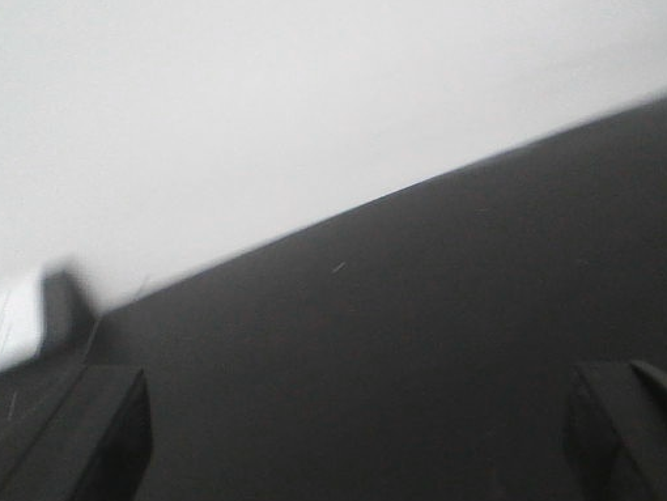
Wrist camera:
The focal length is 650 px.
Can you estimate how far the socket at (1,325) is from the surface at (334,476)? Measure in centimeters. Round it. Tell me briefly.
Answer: Going straight from the surface at (334,476) to the socket at (1,325) covers 47 centimeters.
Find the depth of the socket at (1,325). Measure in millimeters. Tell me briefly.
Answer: Measured from the camera, the socket at (1,325) is 714 millimeters away.
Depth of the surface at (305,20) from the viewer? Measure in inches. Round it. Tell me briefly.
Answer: The camera is separated from the surface at (305,20) by 26 inches.
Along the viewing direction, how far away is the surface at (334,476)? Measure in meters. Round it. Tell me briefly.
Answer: The distance between the lens and the surface at (334,476) is 0.41 meters.
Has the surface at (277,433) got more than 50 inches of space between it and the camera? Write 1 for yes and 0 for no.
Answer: 0
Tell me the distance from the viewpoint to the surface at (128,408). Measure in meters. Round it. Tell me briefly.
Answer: From where the picture was taken, the surface at (128,408) is about 0.11 meters away.
